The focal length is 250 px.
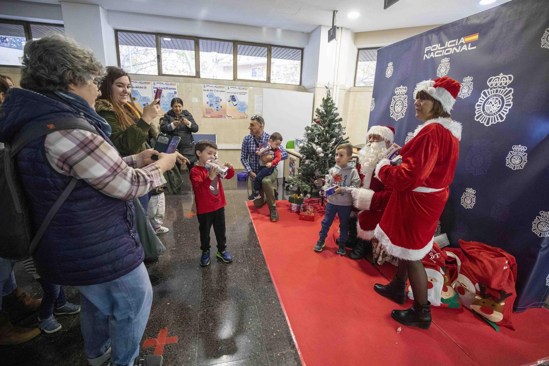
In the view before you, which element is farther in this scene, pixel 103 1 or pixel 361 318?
pixel 103 1

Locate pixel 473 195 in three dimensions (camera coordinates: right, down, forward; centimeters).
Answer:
(189, 12, 235)

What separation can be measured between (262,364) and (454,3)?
6.34m

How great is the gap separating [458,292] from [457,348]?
55 centimetres

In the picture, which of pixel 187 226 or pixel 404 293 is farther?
pixel 187 226

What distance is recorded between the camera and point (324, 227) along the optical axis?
2.97 m

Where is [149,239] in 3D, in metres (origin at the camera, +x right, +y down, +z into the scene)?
(-0.96, 0.43, 1.90)

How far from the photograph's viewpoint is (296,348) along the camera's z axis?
1755 millimetres

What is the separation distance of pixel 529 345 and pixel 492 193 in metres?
1.17

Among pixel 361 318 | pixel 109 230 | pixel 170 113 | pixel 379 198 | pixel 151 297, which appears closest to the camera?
pixel 109 230

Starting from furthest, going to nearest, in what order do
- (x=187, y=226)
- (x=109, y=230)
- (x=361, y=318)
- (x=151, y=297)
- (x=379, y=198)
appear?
(x=187, y=226), (x=379, y=198), (x=361, y=318), (x=151, y=297), (x=109, y=230)

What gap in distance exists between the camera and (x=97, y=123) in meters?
1.10

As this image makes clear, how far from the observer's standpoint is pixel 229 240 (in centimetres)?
320

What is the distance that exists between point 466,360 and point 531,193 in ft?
4.47

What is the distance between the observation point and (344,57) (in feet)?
21.2

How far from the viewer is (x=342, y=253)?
2938mm

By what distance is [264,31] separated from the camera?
6.54 m

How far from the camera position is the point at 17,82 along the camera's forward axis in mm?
5680

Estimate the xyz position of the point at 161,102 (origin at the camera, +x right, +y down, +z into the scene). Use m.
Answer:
(-2.89, -2.05, 6.32)

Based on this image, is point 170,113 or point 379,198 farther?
point 170,113

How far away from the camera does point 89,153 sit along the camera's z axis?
0.94m

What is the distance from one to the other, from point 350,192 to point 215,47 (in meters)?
5.91

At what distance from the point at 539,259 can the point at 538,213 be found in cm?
37
